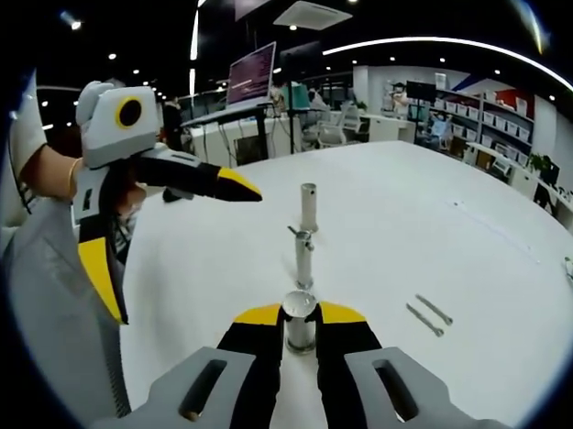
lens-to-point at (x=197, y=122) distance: 50.4 cm
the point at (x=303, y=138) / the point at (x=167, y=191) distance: 202.4 cm
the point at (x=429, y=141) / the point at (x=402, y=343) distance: 467.0 cm
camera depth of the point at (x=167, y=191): 38.3 cm
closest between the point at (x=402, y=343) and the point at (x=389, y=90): the point at (x=402, y=343)
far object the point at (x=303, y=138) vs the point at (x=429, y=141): the point at (x=429, y=141)
